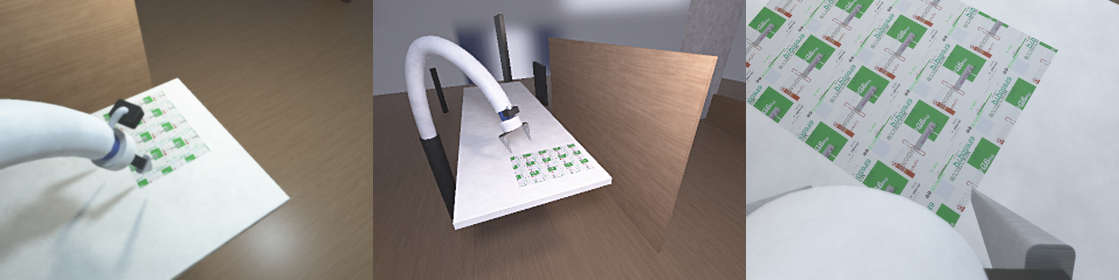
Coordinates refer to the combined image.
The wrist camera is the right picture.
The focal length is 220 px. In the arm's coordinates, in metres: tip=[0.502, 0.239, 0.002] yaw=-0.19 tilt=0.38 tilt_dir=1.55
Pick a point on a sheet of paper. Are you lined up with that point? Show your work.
Sheet of paper: pixel (889, 84)
Spot straight below the gripper: (903, 189)
Gap right in the image ≈ -0.018 m
Gap up in the image ≈ 0.100 m
Image right, in the arm's axes = (cos(yaw), sin(yaw)) = (cos(-0.19), sin(-0.19)) = (0.982, -0.189)
Image up, in the arm's axes = (-sin(yaw), cos(yaw)) = (0.189, 0.982)
Move = gap right × image right + gap up × image up = -0.018 × (0.982, -0.189) + 0.100 × (0.189, 0.982) = (0.001, 0.102) m
Target = tip + move = (0.502, 0.239) + (0.001, 0.102) = (0.503, 0.341) m
Length of the move = √(0.001² + 0.102²) = 0.102 m
Lined up (within 0.02 m)? 0.102 ≥ 0.02, so no
